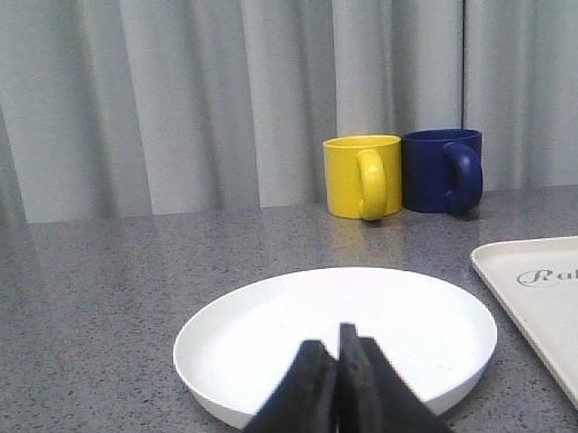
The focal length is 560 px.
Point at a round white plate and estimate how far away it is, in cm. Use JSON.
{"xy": [255, 342], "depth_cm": 36.0}
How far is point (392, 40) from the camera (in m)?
0.669
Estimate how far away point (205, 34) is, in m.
0.672
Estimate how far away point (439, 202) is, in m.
0.618
